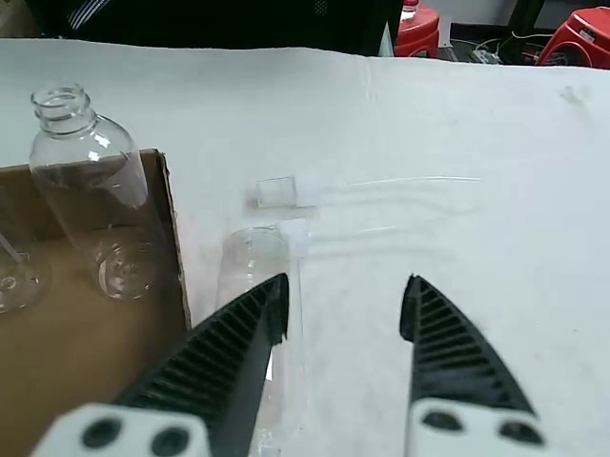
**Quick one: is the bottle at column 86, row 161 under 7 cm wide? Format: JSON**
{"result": true}

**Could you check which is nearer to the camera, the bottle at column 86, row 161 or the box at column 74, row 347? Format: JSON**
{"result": "bottle"}

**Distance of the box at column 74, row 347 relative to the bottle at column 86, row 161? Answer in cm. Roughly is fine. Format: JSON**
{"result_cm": 10}

